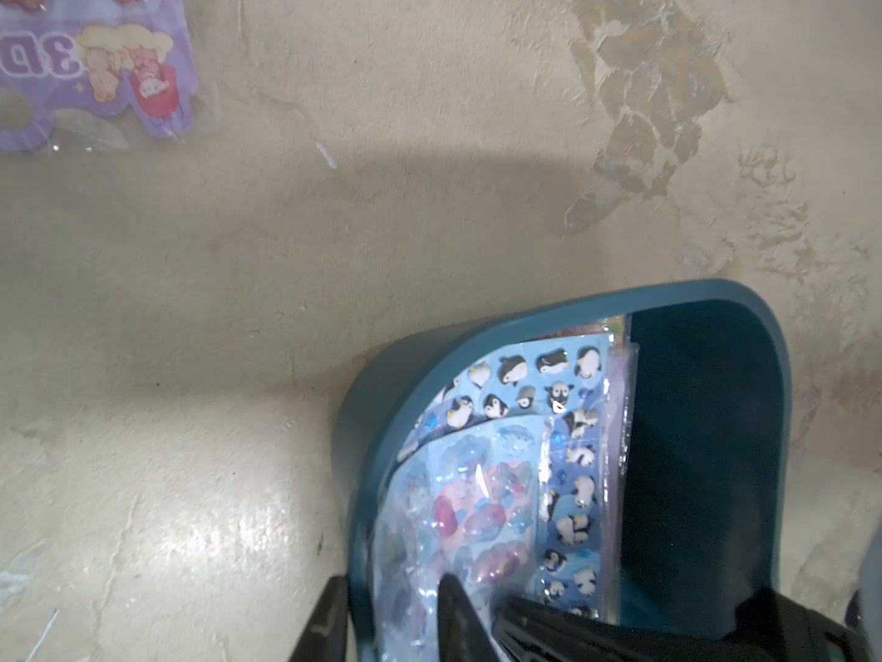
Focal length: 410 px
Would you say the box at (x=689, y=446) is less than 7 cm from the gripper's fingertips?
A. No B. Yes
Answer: A
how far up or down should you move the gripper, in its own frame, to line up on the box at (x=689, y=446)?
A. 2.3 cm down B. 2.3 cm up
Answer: A
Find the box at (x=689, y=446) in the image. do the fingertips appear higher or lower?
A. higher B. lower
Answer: B
